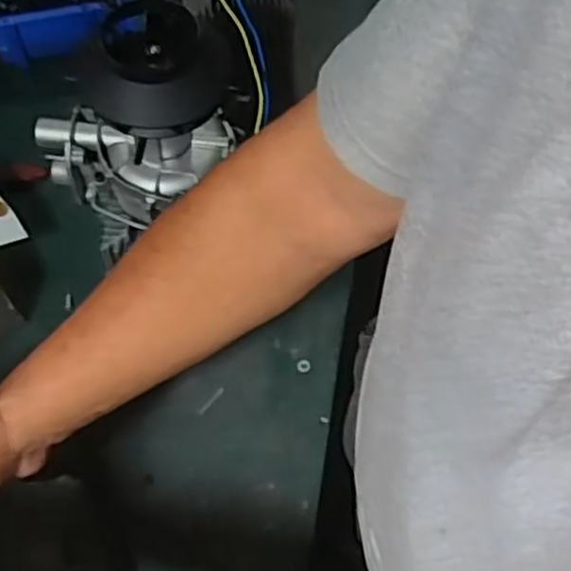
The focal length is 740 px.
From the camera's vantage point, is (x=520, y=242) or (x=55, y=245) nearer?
(x=520, y=242)

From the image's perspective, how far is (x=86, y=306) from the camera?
0.423m

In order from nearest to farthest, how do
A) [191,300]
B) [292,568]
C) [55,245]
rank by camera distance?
[191,300] < [292,568] < [55,245]

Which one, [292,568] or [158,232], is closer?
[158,232]

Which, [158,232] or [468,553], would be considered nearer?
[468,553]

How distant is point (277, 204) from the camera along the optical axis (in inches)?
14.34

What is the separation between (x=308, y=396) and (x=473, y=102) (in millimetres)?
533

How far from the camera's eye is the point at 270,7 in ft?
2.406

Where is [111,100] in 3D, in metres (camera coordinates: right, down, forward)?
(-0.117, -0.126, 0.495)

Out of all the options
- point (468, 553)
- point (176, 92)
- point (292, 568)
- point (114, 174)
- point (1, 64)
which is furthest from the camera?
point (1, 64)

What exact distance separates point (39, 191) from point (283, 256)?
53.9 cm

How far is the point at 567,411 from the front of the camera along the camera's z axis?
7.75 inches

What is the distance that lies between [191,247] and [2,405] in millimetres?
156

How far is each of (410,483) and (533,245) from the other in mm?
158

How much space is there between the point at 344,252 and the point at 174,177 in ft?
0.783

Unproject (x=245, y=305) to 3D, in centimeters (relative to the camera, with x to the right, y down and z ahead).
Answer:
(-2.2, 1.0, 40.3)

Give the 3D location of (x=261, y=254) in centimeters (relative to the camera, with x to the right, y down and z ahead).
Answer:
(-1.2, -1.7, 38.2)

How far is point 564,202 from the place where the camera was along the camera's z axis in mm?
208

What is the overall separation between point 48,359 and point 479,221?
284mm

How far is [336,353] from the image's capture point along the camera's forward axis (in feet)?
2.492

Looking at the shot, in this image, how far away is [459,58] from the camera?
264 mm

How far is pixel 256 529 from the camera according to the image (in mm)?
688

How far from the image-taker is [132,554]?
2.218 feet
